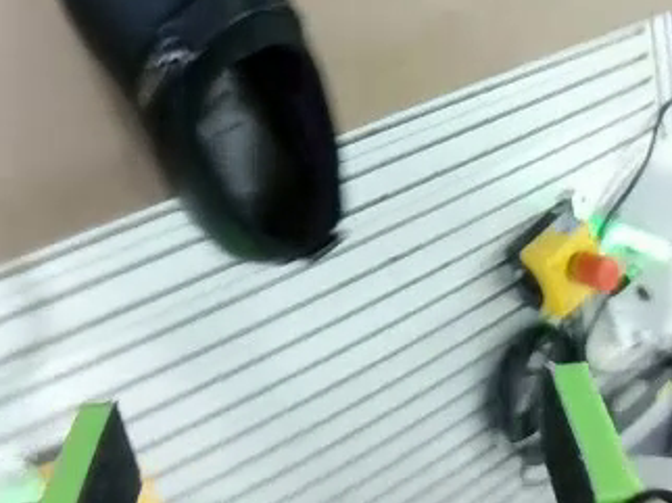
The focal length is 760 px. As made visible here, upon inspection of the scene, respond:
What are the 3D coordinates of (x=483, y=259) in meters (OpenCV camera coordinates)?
(0.147, 0.009, 0.747)

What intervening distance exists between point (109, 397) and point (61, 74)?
293 mm

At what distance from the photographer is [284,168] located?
35.9cm

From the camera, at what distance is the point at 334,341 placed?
0.674m

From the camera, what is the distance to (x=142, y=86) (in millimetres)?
332

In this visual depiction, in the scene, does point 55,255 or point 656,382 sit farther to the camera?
point 656,382

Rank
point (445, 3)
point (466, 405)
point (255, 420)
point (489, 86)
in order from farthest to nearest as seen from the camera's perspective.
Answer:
point (466, 405)
point (489, 86)
point (255, 420)
point (445, 3)

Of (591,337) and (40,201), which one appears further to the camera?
(591,337)

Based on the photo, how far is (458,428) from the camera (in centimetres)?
79.5

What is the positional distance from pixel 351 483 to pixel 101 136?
475 millimetres

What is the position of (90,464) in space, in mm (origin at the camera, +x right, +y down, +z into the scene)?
(-43, 38, 126)

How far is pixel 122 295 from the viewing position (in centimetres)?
55.6

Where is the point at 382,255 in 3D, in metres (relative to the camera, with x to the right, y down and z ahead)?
(0.042, 0.004, 0.679)

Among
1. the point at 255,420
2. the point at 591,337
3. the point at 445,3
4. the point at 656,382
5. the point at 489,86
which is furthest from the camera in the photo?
the point at 656,382

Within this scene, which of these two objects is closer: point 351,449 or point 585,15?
point 585,15

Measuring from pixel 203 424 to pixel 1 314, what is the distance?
0.652 feet

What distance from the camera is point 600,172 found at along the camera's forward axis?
81.3 centimetres

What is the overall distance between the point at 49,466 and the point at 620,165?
26.58 inches

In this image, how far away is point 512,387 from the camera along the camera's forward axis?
0.778 metres

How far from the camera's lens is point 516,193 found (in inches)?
29.54

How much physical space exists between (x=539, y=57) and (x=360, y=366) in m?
0.324

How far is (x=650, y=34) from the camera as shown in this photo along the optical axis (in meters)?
0.819

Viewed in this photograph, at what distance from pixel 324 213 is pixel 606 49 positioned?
0.560m
